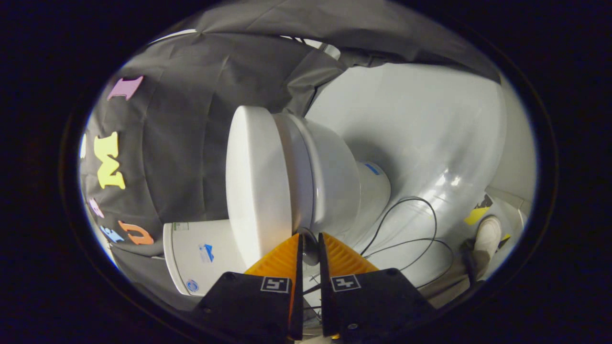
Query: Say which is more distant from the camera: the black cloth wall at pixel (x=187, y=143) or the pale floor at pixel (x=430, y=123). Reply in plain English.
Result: The black cloth wall is deeper.
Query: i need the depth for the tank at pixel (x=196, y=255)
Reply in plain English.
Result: Around 32.6 cm.
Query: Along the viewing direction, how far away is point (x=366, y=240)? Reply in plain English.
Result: The depth is 47.8 cm.
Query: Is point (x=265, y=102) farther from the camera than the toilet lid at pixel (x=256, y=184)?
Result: Yes.
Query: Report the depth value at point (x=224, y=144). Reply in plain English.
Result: The camera is 86.1 cm from point (x=224, y=144).
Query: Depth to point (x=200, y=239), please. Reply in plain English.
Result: Depth: 39.9 cm.
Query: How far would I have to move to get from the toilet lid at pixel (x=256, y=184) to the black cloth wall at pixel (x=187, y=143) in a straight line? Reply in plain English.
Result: The distance is about 91.6 cm.
